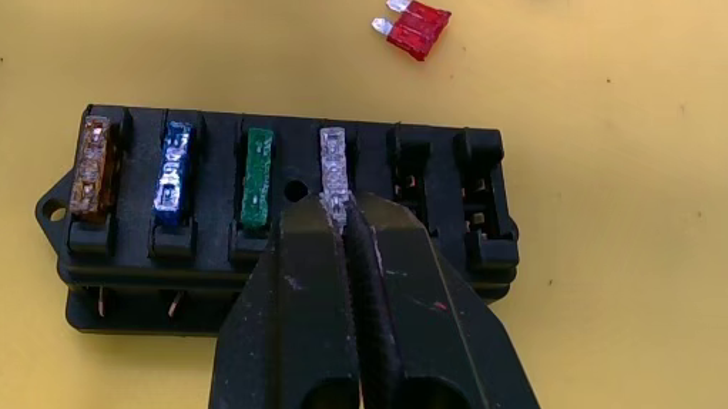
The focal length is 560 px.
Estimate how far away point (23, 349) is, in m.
0.113
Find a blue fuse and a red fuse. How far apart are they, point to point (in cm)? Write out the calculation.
Blue fuse: pixel (171, 194), depth ≈ 10.7 cm
Red fuse: pixel (419, 26), depth ≈ 15.4 cm
Offset in the image plane ≈ 7.3 cm
Depth offset = 15.4 - 10.7 = 4.7 cm
Total distance = sqrt(offset in the image plane^2 + depth offset^2) = sqrt(7.3^2 + 4.7^2) = 8.7 cm
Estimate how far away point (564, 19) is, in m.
0.163
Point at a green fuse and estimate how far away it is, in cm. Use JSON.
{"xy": [254, 211], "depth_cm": 10.9}
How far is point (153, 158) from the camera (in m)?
0.115
